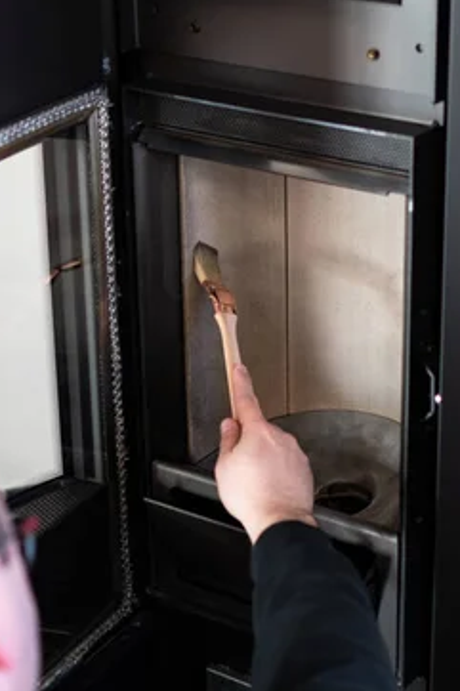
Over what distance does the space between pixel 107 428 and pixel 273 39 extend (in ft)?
1.30

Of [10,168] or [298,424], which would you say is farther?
[298,424]

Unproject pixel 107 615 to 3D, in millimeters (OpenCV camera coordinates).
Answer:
(-114, 253, 1427)

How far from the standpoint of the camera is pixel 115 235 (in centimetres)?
132

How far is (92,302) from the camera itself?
134 centimetres

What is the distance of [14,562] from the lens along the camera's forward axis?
81 centimetres

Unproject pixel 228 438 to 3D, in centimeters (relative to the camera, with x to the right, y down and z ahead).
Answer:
(0, 8, 124)

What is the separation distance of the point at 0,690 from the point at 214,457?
2.27 feet

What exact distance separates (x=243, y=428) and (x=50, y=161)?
0.94 ft

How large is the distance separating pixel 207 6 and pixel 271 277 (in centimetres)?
31

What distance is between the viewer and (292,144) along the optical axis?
120 cm

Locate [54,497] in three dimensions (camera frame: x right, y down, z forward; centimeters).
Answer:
(-16, 14, 137)

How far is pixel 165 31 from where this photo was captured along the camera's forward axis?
4.13ft

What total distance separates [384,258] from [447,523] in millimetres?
273

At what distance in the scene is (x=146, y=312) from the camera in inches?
53.3

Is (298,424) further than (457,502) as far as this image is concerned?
Yes

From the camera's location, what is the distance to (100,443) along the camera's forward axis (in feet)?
4.58

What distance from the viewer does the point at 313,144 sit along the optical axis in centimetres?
118

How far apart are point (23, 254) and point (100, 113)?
199 mm

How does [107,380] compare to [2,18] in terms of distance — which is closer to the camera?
[2,18]

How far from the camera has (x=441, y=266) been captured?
1.16 m
